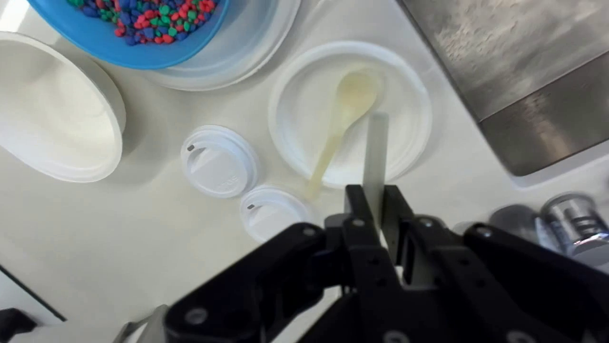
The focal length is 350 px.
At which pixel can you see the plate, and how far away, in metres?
[299,102], 0.333 metres

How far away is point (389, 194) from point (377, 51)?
0.173m

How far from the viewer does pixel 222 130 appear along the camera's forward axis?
14.35 inches

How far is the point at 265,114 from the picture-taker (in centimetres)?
34.9

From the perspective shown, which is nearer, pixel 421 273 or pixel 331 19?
pixel 421 273

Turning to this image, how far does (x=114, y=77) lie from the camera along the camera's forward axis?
351 millimetres

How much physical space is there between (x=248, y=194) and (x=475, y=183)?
0.243 meters

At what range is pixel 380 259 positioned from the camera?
0.324 ft

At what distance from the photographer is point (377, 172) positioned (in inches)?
6.28

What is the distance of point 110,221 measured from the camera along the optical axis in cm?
49.3

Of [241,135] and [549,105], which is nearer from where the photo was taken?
[241,135]

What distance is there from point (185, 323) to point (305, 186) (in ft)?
1.015

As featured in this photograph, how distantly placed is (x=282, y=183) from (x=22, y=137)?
0.281m

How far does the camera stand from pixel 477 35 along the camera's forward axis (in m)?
0.432

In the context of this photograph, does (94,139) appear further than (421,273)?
Yes

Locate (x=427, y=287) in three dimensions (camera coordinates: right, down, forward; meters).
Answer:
(0.034, 0.032, 0.098)

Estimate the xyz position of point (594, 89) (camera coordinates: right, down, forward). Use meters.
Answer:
(0.338, -0.099, 0.412)

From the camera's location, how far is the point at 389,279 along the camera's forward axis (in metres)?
0.090

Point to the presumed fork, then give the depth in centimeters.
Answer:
(376,152), 15.8 centimeters
